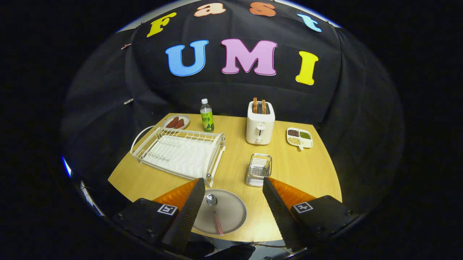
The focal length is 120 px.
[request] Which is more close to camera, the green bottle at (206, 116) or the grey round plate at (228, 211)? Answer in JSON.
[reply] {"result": "grey round plate"}
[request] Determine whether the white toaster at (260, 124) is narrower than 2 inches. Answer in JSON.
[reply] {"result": false}
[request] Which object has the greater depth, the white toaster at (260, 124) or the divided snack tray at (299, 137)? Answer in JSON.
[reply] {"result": "divided snack tray"}
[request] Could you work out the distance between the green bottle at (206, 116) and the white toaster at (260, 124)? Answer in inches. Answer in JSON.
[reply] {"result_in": 10.6}
